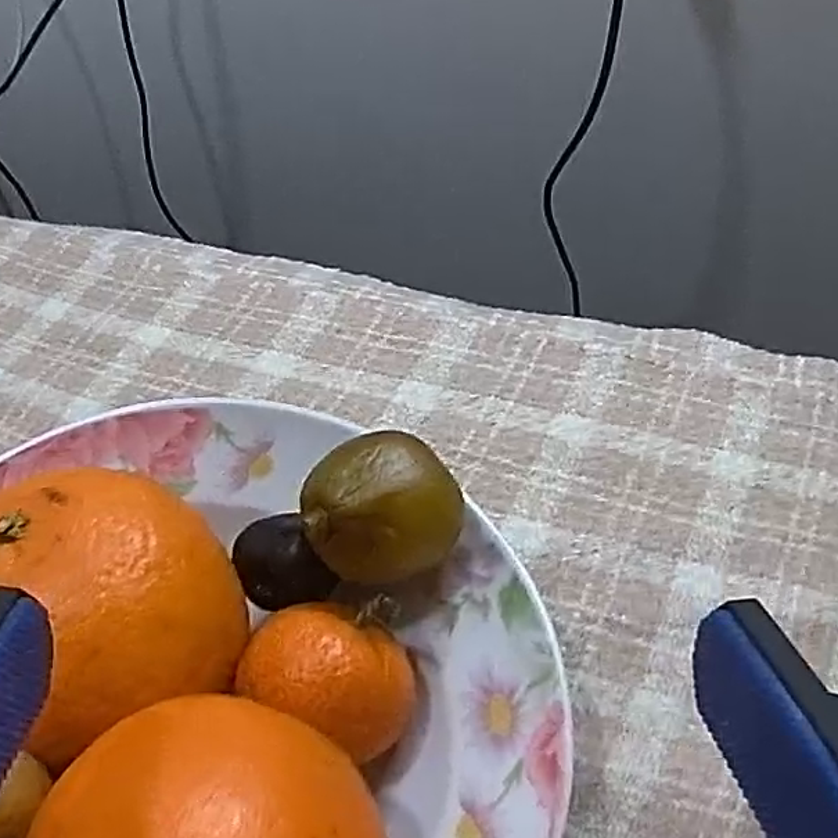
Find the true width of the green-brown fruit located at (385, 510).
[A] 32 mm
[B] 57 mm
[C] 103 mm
[A] 32 mm
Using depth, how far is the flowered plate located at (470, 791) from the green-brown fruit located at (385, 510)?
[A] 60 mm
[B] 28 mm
[A] 60 mm
